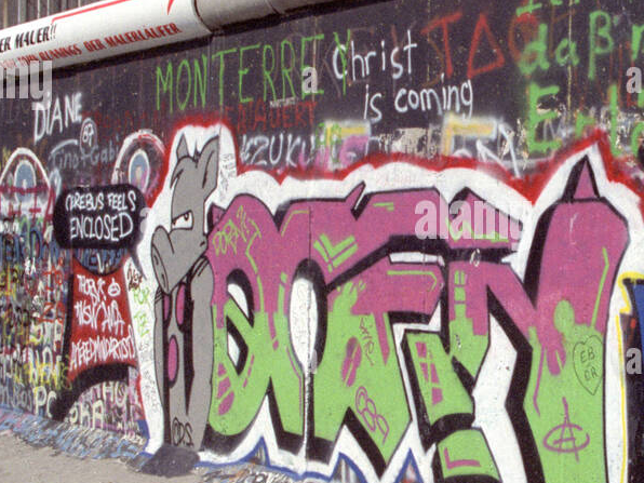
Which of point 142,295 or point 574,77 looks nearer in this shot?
point 574,77

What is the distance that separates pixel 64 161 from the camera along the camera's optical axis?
35.7 feet

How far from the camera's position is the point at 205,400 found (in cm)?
889

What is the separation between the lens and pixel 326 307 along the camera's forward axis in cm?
767

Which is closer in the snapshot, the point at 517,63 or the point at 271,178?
the point at 517,63

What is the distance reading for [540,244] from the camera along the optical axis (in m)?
6.09

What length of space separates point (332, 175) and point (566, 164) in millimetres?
2039

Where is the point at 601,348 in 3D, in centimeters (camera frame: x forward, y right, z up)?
(575, 131, -50)

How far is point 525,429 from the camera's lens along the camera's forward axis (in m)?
6.19

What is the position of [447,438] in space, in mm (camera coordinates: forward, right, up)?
(6697, 679, -1065)

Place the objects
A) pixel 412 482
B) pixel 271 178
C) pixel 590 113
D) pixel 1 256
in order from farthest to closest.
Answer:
pixel 1 256, pixel 271 178, pixel 412 482, pixel 590 113

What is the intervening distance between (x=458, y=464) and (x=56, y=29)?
5.79 meters

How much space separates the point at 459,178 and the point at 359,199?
948mm

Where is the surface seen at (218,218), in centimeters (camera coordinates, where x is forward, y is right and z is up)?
(876, -70, 15)

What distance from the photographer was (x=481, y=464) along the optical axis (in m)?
6.47

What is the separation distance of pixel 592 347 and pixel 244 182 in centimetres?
338

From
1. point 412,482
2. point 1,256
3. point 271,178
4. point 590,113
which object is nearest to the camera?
point 590,113

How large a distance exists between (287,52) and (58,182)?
3498mm

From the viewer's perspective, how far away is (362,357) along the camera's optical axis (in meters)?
7.37

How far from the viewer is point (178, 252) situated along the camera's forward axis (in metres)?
9.22

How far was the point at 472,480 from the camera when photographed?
21.4ft

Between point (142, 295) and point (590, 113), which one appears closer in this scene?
point (590, 113)

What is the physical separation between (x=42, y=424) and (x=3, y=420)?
2.47 feet
